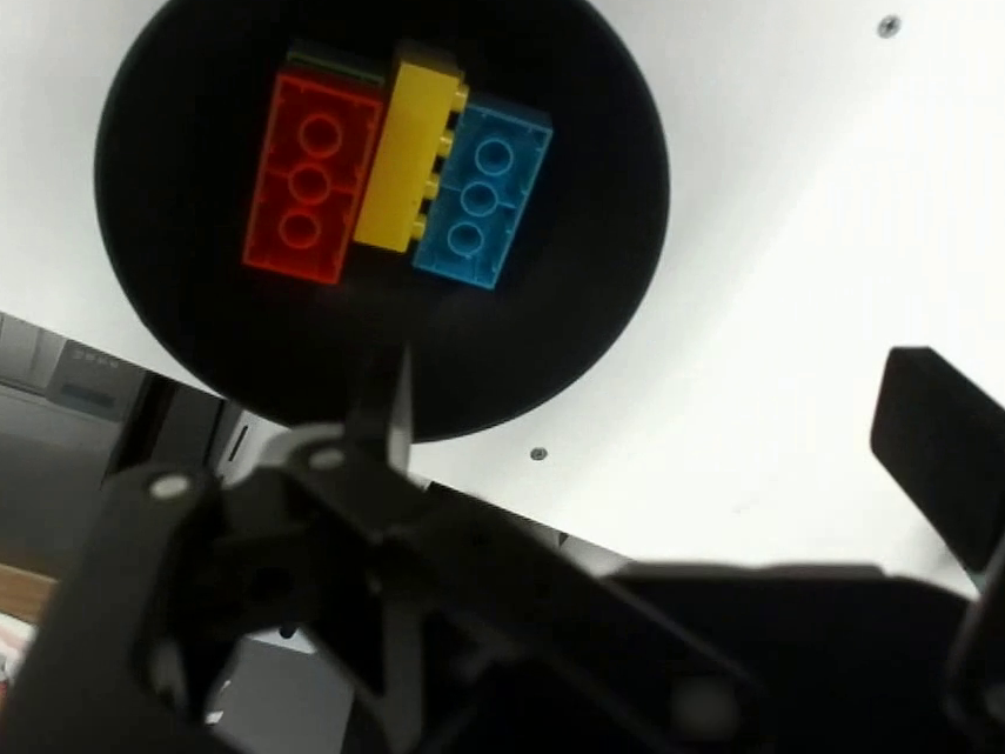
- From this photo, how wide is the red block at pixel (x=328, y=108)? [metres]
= 0.033
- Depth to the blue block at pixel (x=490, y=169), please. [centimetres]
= 29.5
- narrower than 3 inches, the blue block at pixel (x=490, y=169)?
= Yes.
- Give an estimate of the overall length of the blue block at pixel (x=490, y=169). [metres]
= 0.066
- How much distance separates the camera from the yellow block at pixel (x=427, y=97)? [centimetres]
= 27.2
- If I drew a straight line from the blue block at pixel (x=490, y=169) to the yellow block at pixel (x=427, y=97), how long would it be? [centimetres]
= 3.6
